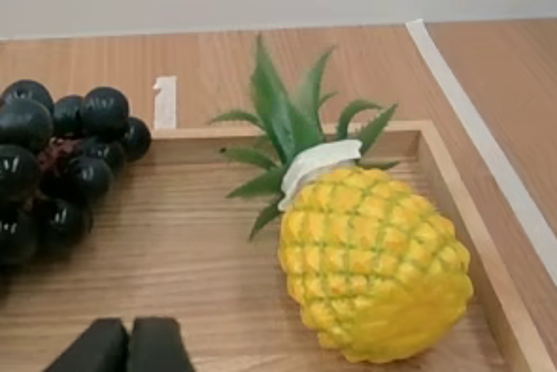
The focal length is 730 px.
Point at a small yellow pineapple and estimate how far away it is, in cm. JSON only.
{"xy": [372, 257], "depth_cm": 22.7}
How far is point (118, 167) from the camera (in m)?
0.312
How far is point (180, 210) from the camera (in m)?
0.327
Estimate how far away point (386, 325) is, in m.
0.229
